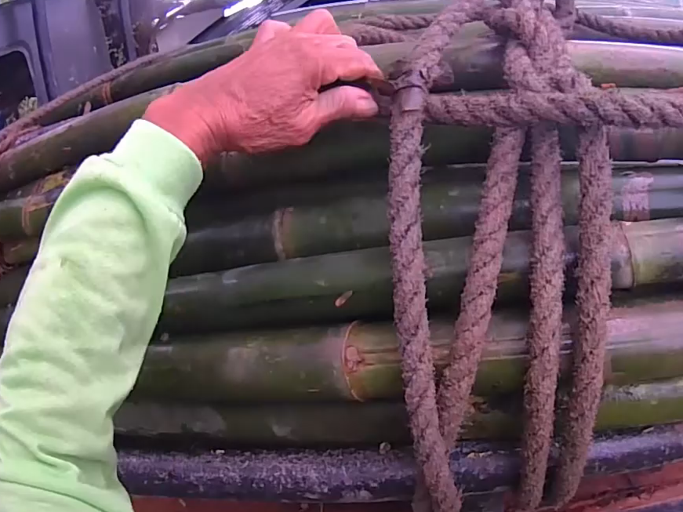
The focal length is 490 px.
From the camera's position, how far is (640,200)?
28.4 centimetres

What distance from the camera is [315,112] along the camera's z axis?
0.950 feet

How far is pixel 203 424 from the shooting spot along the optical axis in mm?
409

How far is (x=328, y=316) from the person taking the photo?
1.087 ft

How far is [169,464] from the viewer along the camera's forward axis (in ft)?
1.324

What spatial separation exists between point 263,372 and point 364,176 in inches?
6.37

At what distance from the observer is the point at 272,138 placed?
286 millimetres

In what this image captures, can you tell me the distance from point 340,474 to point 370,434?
0.042 meters

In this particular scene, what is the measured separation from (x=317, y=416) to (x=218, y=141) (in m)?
0.220

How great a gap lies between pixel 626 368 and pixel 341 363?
0.619 feet

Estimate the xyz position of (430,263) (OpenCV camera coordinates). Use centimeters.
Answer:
(5.6, 0.5, 30.1)

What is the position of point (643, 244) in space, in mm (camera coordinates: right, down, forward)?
(182, -10, 254)

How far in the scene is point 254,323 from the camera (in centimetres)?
35.4

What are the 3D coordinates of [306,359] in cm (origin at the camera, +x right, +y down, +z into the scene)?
(-2.6, 7.0, 33.1)

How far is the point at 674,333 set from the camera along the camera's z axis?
0.816ft

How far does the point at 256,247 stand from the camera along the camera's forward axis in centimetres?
39.0
